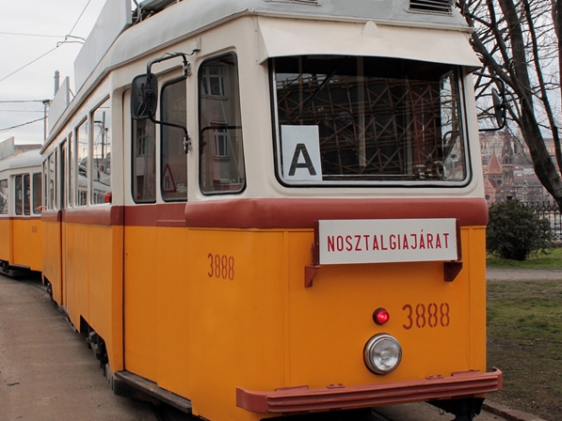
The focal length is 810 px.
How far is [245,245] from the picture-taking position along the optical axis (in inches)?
180

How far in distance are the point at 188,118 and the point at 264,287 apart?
4.08 ft

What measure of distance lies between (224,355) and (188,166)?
1.20 meters

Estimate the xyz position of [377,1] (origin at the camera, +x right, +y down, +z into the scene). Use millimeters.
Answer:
(585, -1277, 4946)

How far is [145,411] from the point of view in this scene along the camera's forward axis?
6.61 m

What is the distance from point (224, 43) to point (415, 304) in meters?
1.90

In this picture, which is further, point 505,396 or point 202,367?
point 505,396

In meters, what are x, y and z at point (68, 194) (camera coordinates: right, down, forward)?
(-2.49, -0.19, 9.43)

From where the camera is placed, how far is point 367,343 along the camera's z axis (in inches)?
185

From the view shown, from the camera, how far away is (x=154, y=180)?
559cm

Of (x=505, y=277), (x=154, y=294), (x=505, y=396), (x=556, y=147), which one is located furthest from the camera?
(x=505, y=277)

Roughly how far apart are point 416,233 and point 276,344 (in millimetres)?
1034

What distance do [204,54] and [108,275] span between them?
210cm

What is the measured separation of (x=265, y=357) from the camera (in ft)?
14.8

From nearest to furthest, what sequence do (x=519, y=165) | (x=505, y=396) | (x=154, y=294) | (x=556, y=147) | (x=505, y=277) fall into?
(x=154, y=294) → (x=505, y=396) → (x=556, y=147) → (x=505, y=277) → (x=519, y=165)

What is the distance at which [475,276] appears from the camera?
5035 millimetres

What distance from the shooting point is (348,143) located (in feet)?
15.5

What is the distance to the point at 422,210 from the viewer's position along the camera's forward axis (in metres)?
4.77

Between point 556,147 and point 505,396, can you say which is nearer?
point 505,396

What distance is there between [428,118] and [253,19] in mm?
1242

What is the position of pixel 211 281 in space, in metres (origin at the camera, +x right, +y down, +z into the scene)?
(-0.42, 0.42, 4.87)

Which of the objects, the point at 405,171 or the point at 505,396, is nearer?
the point at 405,171

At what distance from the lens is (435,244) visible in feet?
15.7
